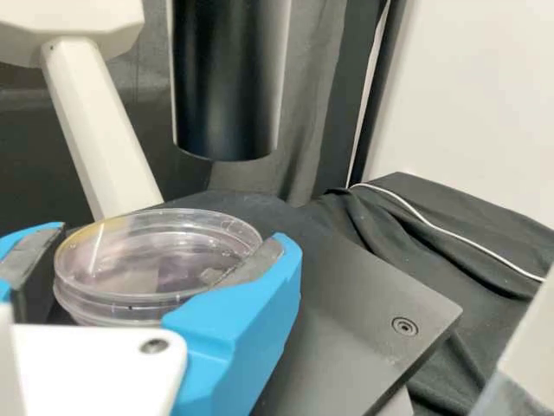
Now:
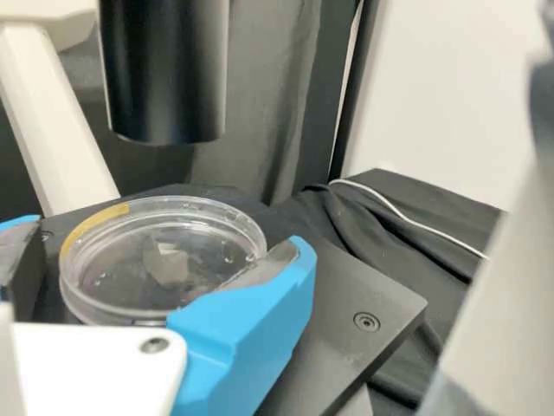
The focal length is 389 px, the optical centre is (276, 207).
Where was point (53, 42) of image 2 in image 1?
[102, 55]
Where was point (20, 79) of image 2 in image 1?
[72, 88]
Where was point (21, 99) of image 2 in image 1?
[73, 107]
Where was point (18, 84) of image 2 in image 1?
[70, 93]
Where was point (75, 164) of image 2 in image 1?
[123, 170]
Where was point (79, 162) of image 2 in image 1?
[126, 168]
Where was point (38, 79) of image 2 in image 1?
[89, 88]
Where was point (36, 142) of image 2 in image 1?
[88, 149]
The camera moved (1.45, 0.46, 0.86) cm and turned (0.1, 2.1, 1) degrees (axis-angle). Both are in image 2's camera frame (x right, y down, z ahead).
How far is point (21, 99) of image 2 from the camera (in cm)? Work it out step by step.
Same point in image 1: (73, 107)
Lens distortion: small
Without the rotation = (73, 107) rotated by (-0.1, -2.1, -1) degrees = (53, 109)
Parallax in x = 53 - 21 = 32 px
Pixels from centre = 53 - 276 = -223 px
Depth = (focal length * move right - pixels from centre * move ahead) / parallax = (389 * 1.45 - (-223) * 0.86) / 32 = (564.05 - (-191.78)) / 32 = 755.83 / 32 = 23.6 cm
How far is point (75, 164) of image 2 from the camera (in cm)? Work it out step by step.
Same point in image 1: (123, 170)
Lens distortion: small
Without the rotation = (123, 170) rotated by (-0.1, -2.1, -1) degrees = (106, 173)
Parallax in x = 106 - 75 = 31 px
Pixels from centre = 106 - 276 = -170 px
Depth = (focal length * move right - pixels from centre * move ahead) / parallax = (389 * 1.45 - (-170) * 0.86) / 31 = (564.05 - (-146.2)) / 31 = 710.25 / 31 = 22.9 cm
